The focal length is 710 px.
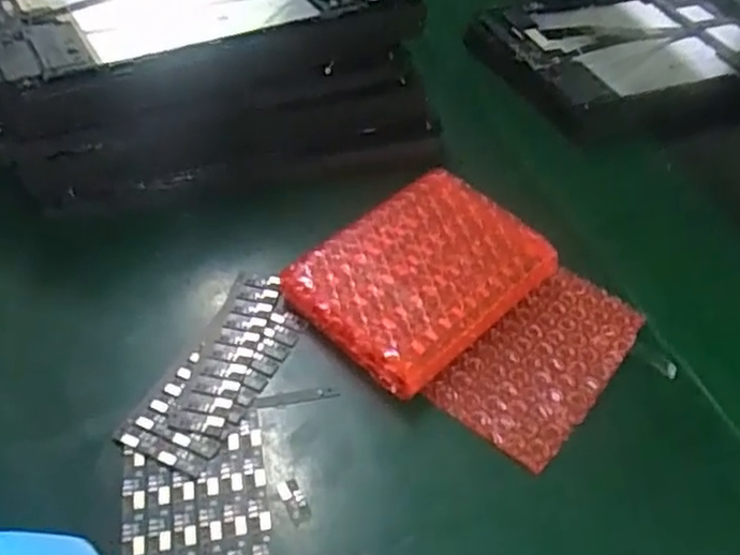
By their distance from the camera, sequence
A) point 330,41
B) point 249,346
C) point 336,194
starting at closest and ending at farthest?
1. point 249,346
2. point 330,41
3. point 336,194

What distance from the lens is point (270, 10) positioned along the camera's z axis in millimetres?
429

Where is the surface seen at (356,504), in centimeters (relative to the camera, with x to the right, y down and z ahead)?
(-0.6, 9.7, 30.4)

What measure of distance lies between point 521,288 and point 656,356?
0.08 metres

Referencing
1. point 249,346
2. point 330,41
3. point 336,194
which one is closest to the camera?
point 249,346

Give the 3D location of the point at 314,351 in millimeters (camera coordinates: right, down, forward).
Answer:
(-27, 37, 357)

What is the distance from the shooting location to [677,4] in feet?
2.06

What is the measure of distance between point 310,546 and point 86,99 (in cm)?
24.5

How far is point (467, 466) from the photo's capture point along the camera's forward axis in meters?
0.32

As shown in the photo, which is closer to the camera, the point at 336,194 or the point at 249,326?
the point at 249,326

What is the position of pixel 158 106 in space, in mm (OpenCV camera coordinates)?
(-111, -90, 379)

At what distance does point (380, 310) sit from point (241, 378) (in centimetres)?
7.3

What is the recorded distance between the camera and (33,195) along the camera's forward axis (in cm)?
39.0

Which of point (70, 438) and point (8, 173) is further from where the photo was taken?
point (8, 173)

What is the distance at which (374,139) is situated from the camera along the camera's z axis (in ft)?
1.44

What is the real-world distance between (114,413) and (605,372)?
0.23m

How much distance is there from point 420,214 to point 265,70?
0.12m

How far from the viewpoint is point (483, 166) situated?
47.2cm

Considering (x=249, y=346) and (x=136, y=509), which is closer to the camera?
(x=136, y=509)

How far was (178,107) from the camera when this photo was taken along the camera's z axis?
38.3 centimetres

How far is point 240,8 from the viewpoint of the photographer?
1.391 feet

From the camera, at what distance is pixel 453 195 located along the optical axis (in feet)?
1.30

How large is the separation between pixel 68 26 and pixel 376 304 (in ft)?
0.72
